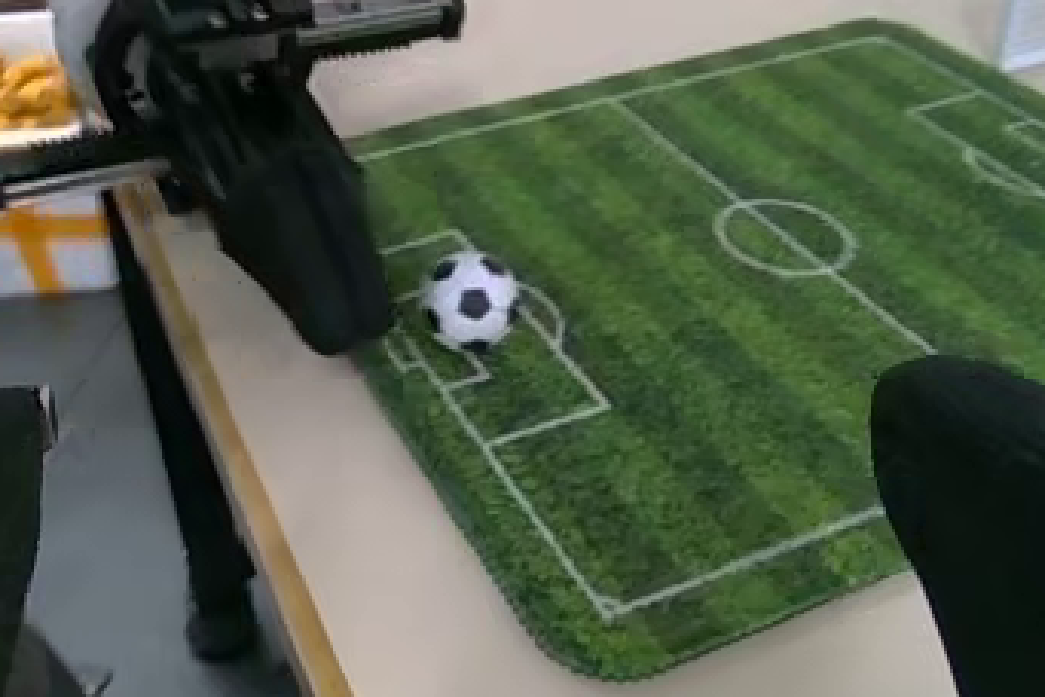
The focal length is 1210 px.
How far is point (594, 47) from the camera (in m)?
0.407
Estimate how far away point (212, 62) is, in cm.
26.8
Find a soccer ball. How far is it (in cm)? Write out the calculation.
Pixel: (469, 291)
Edges: (470, 252), (470, 350)
Size in pixels = 350 - 252 = 98 px
Physical size ≈ 2.2 cm
Distance from the camera = focal length * physical size / size in pixels = 1210 * 2.2 / 98 = 27.2 cm
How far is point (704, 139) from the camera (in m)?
0.352
